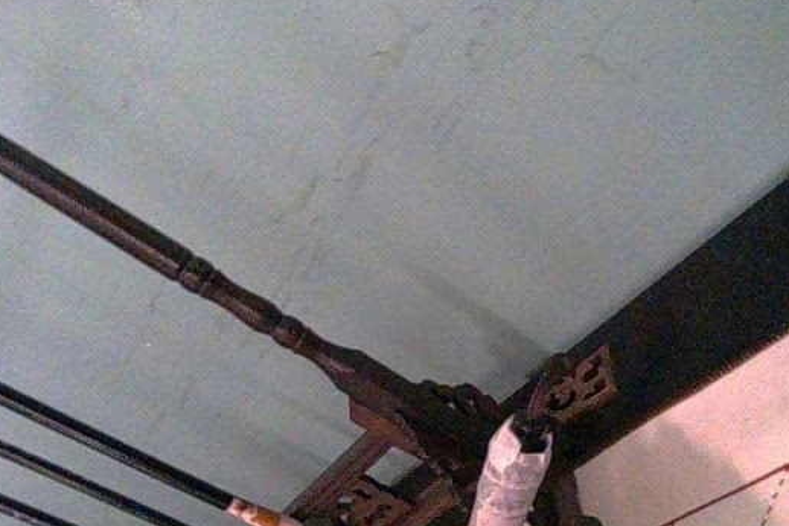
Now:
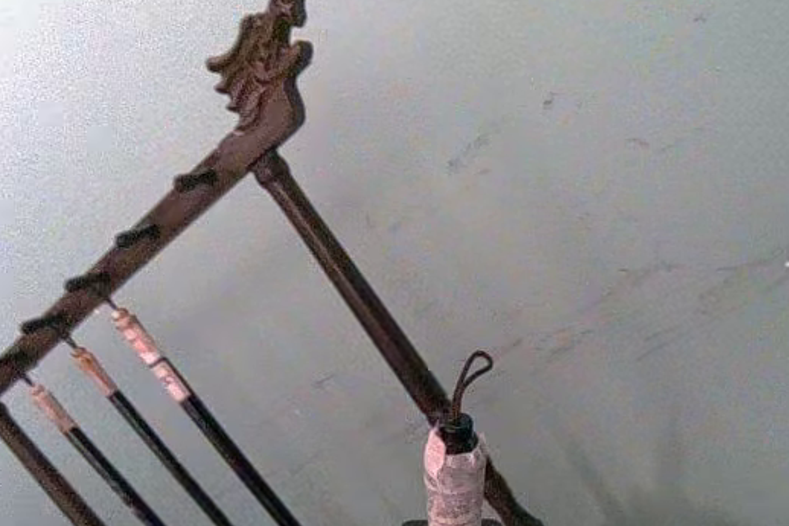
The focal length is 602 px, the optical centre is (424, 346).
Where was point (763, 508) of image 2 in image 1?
[625, 260]
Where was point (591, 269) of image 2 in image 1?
[344, 65]
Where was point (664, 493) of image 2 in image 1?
[528, 283]
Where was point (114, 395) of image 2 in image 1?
out of view
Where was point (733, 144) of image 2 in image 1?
out of view
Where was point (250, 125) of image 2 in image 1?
out of view
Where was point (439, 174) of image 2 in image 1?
[134, 17]
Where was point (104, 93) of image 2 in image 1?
out of view
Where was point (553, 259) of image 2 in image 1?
[301, 71]
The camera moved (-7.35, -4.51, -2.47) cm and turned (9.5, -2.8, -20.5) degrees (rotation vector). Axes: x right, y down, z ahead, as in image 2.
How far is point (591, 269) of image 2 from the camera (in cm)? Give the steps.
In image 1: (344, 65)
Lens distortion: small
With the camera's turn undone = (344, 65) rotated by (-9.5, 2.8, 20.5) degrees = (457, 173)
Shift in x = 457 - 591 = -134 px
Pixels from centre = 457 - 424 = 33 px
Depth = (focal length * move right - pixels from centre * move ahead) / shift = (602 * (-7.35) - 33 * (-2.47)) / (-134) = (-4424.7 - (-81.51)) / (-134) = -4343.19 / (-134) = 32.4 cm
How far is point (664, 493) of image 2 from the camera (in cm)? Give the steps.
In image 1: (528, 283)
Lens distortion: small
With the camera's turn undone = (528, 283) rotated by (-9.5, 2.8, 20.5) degrees = (556, 427)
Shift in x = 556 - 664 = -108 px
Pixels from centre = 556 - 424 = 132 px
Depth = (focal length * move right - pixels from centre * move ahead) / shift = (602 * (-7.35) - 132 * (-2.47)) / (-108) = (-4424.7 - (-326.04)) / (-108) = -4098.66 / (-108) = 38.0 cm
